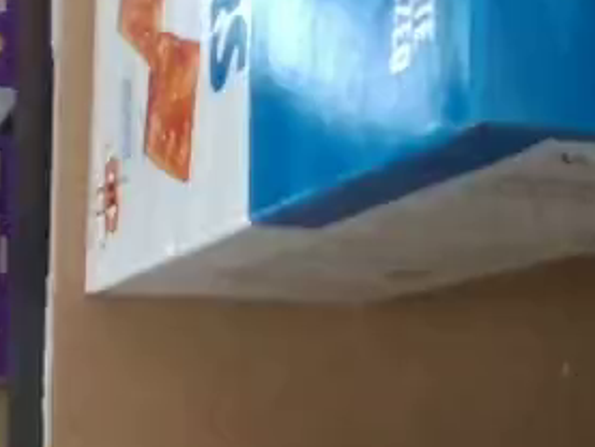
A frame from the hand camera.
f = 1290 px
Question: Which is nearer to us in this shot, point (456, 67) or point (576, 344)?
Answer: point (456, 67)

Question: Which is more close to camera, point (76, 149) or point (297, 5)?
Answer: point (297, 5)

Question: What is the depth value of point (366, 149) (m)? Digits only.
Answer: 0.162

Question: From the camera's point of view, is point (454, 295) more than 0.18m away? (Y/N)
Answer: Y.

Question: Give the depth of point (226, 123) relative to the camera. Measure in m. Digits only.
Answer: 0.220

